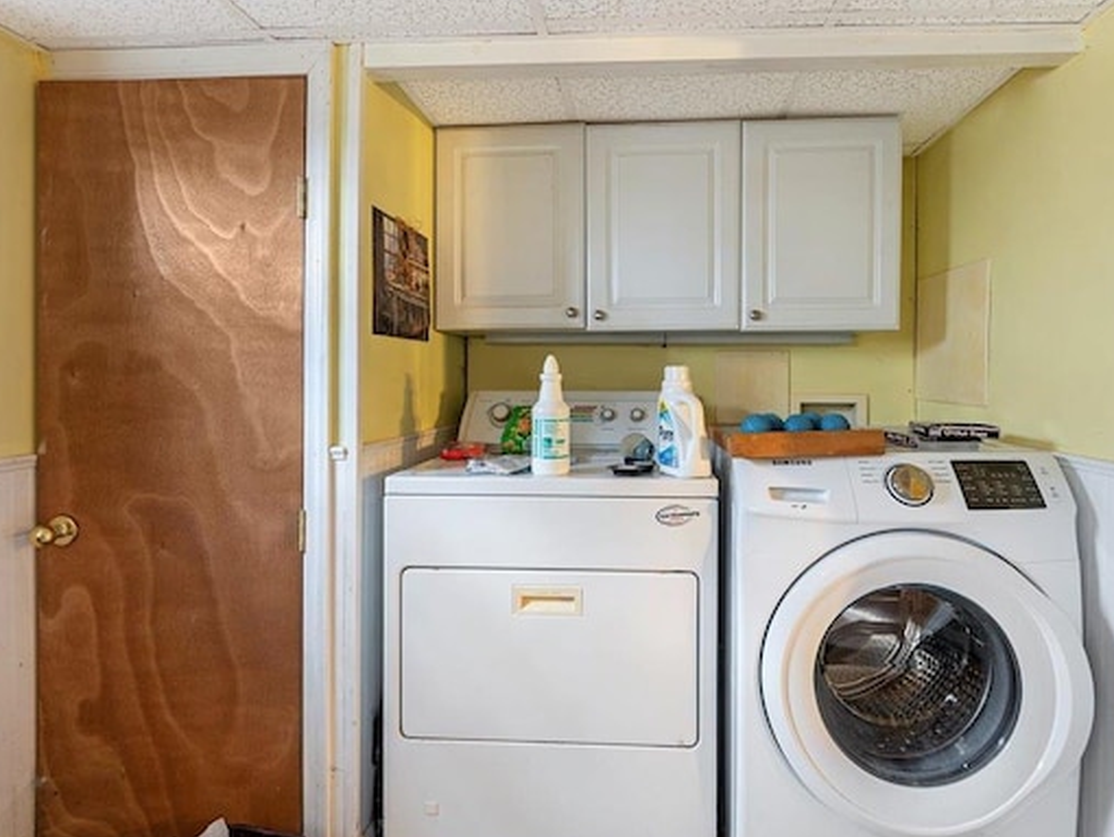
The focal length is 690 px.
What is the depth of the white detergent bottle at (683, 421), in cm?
160.4
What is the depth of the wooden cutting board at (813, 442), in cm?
149.9
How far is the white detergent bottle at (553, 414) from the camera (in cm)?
160.5
